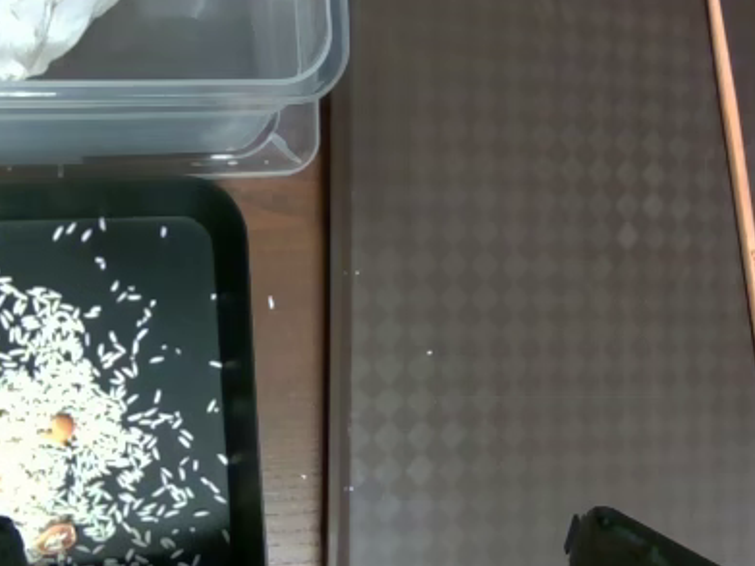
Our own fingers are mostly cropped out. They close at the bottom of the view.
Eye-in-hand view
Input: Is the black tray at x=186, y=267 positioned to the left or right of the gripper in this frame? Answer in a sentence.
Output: Relative to the end effector, the black tray at x=186, y=267 falls on the left.
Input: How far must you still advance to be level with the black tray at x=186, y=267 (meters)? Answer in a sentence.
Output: The along-axis distance from the fingertips to the black tray at x=186, y=267 works out to 0.206m.
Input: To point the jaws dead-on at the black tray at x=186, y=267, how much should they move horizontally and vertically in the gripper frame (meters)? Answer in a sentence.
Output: The alignment correction needed for the black tray at x=186, y=267 in the tool frame is 0.049m to the left and 0.034m down.
